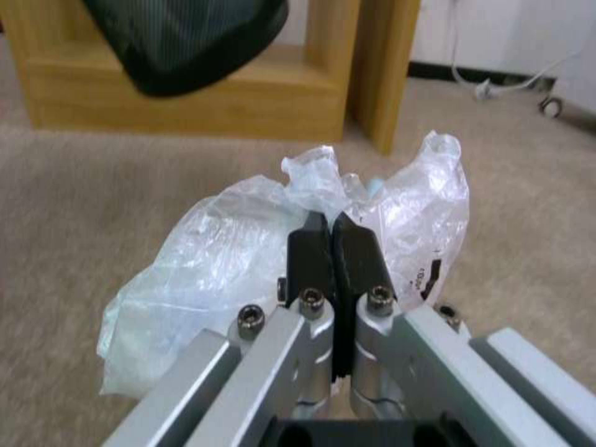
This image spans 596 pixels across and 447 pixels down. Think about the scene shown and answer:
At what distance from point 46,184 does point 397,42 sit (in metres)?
0.627

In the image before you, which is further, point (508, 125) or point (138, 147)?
point (508, 125)

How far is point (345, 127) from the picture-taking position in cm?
74.0

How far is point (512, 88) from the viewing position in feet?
4.357

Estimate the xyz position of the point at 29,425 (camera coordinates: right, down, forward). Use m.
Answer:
(-0.207, 0.115, 0.230)

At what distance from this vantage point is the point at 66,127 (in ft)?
1.824

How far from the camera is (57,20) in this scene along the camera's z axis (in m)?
0.582

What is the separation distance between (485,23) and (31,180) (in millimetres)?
1537

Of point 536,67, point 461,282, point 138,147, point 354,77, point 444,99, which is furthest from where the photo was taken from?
point 536,67

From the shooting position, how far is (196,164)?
0.525 metres

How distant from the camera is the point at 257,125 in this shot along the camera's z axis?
0.625 meters

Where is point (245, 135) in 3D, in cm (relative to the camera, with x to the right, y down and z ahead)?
(-11.2, -14.0, 62.7)

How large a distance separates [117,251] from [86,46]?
1.444ft

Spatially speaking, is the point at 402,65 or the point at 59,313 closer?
the point at 59,313

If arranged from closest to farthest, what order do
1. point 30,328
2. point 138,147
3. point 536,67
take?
point 30,328
point 138,147
point 536,67

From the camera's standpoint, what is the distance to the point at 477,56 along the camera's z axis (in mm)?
1302

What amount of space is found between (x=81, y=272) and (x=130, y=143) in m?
0.276

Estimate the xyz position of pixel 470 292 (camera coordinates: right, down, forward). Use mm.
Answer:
(216, 64, 378)

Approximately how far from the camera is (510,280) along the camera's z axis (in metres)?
0.403

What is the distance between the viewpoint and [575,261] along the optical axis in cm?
45.2

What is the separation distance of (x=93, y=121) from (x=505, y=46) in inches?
60.87

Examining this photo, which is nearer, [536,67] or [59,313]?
[59,313]

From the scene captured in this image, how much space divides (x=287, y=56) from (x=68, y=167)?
0.530 meters
